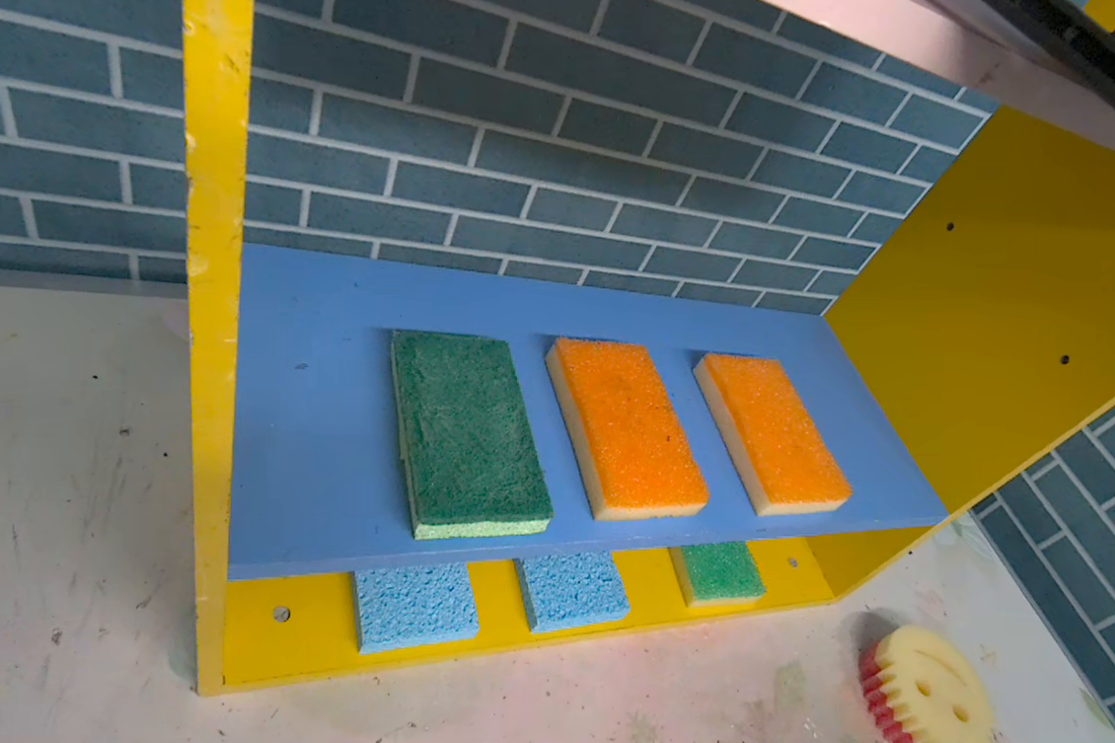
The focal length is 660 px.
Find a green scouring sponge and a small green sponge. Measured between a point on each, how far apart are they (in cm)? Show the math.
Green scouring sponge: pixel (468, 449), depth: about 34.7 cm
Small green sponge: pixel (717, 572), depth: about 53.8 cm
Offset in the image plane: about 20.3 cm
Depth offset = 53.8 - 34.7 = 19.1 cm
Total distance = sqrt(offset in the image plane^2 + depth offset^2) = sqrt(20.3^2 + 19.1^2) = 27.9 cm
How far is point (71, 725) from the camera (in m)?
0.350
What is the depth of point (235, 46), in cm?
13.5
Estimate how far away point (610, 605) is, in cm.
48.3
